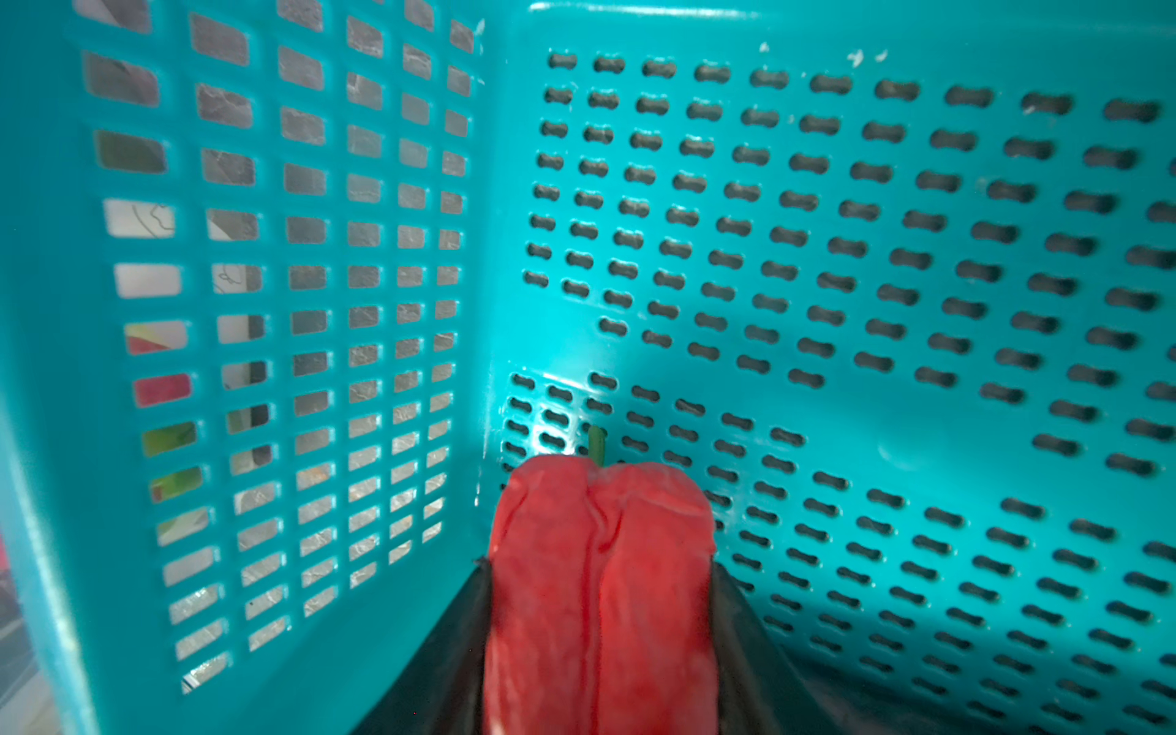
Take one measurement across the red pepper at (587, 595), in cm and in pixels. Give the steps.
Physical span ≈ 4.4 cm
Opposite edges: (492, 595), (708, 595)
Apparent span = 708 - 492 = 216 px
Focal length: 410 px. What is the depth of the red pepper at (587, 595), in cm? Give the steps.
Depth = focal length * physical span / apparent span = 410 * 4.4 / 216 = 8.4 cm
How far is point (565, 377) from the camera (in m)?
0.15
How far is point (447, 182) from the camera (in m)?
0.12
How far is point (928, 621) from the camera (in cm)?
12.7
